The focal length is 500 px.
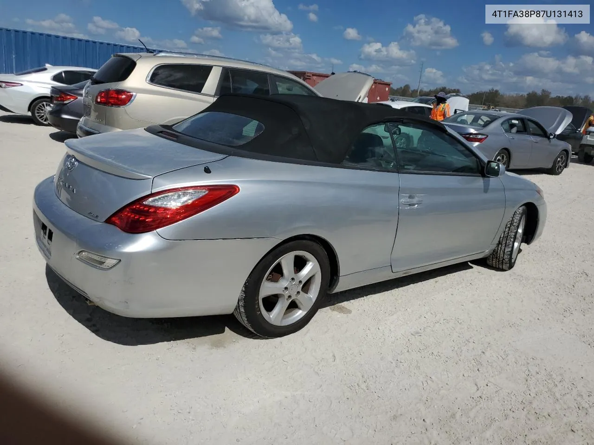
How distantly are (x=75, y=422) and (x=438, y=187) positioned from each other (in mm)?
2987

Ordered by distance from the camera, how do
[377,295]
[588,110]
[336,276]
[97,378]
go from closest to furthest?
[97,378] < [336,276] < [377,295] < [588,110]

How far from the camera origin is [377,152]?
12.3 feet

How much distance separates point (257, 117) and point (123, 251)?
1.41 metres

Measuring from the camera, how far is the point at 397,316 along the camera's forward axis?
3852 mm

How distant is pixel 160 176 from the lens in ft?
8.87

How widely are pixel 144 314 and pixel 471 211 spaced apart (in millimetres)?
2884

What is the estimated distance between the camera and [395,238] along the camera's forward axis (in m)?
3.70

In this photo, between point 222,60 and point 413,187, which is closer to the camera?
point 413,187

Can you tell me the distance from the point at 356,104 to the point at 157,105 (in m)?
4.05

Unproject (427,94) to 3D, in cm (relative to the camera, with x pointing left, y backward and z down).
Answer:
(-1448, -5581, -1423)

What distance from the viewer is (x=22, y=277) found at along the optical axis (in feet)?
12.1

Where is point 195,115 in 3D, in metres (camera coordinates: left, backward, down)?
(0.81, -4.01, -0.85)

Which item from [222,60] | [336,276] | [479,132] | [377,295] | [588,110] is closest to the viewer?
[336,276]

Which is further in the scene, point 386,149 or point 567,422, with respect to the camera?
point 386,149

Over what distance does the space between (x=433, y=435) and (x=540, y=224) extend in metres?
3.45

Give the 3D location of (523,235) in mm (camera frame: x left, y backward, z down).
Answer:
(-2465, -5465, 144)

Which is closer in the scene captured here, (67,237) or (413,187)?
(67,237)

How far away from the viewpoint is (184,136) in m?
3.51

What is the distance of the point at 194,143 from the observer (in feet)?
10.7

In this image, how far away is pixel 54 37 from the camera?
67.5 ft

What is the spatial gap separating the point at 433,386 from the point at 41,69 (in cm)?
1199

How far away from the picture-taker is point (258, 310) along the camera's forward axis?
307 centimetres
